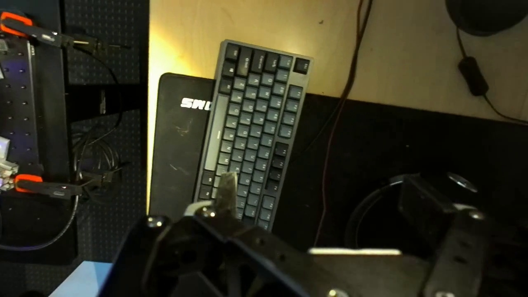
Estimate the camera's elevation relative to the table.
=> The camera is 47.1 cm above the table.
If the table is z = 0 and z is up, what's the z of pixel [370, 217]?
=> Measured up from the table, pixel [370, 217] is at 2.9 cm.
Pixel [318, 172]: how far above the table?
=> Pixel [318, 172] is 0.0 cm above the table.
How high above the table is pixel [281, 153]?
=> Pixel [281, 153] is 3.7 cm above the table.
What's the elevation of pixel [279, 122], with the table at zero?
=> Measured up from the table, pixel [279, 122] is at 3.0 cm.
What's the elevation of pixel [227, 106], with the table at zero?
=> Measured up from the table, pixel [227, 106] is at 2.6 cm.
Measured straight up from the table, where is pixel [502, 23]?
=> Relative to the table, the height of pixel [502, 23] is 2.1 cm.
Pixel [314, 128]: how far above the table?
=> Relative to the table, the height of pixel [314, 128] is 0.0 cm.
